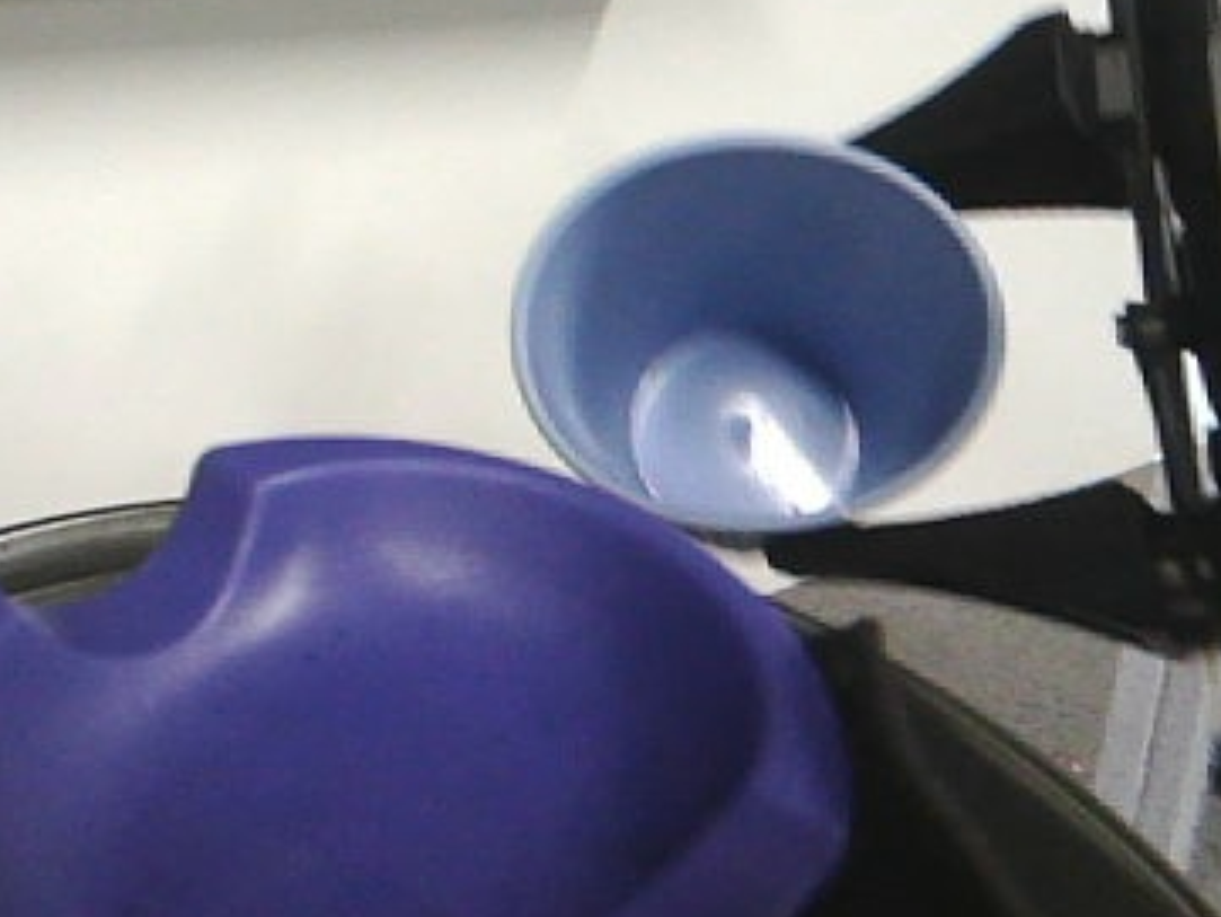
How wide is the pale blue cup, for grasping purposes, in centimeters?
8.8 cm

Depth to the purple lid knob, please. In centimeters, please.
10.1 cm

